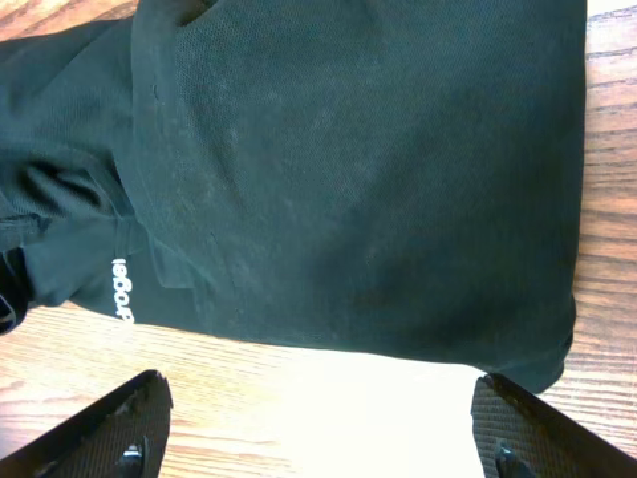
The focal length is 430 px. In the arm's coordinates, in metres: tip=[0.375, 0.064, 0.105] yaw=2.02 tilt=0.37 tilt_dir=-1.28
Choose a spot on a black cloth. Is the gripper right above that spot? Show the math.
Black cloth: pixel (313, 152)
Where the gripper would land: (399, 250)
Error right in the image: about -0.036 m
Error up in the image: about 0.036 m
Image right, in the arm's axes = (cos(yaw), sin(yaw)) = (cos(2.02), sin(2.02)) = (-0.434, 0.901)
Image up, in the arm's axes = (-sin(yaw), cos(yaw)) = (-0.901, -0.434)
Move = error right * image right + error up * image up = -0.036 * (-0.434, 0.901) + 0.036 * (-0.901, -0.434) = (-0.017, -0.048) m
Target = tip + move = (0.375, 0.064) + (-0.017, -0.048) = (0.358, 0.016) m
Length of the move = sqrt((-0.017)^2 + (-0.048)^2) = 0.051 m
Lined up (within 0.02 m)? 0.051 >= 0.02, so no
